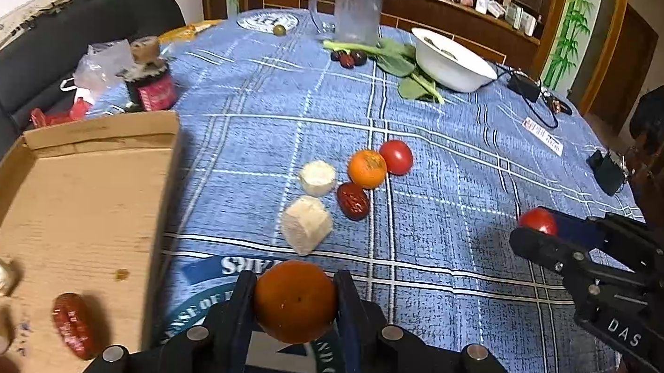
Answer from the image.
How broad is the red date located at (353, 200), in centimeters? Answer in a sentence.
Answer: The red date located at (353, 200) is approximately 2.2 centimeters in width.
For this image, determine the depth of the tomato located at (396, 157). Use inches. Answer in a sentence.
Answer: The tomato located at (396, 157) is at a depth of 9.3 inches.
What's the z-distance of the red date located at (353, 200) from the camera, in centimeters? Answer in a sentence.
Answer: In this image, the depth of the red date located at (353, 200) is roughly 20.7 centimeters.
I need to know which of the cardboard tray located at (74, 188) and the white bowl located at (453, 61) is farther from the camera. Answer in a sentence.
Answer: Of the cardboard tray located at (74, 188) and the white bowl located at (453, 61), the more distant from the viewpoint is the white bowl.
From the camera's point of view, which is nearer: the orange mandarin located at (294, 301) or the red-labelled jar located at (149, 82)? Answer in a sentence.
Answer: Of the orange mandarin located at (294, 301) and the red-labelled jar located at (149, 82), the lower depth value goes to the orange mandarin.
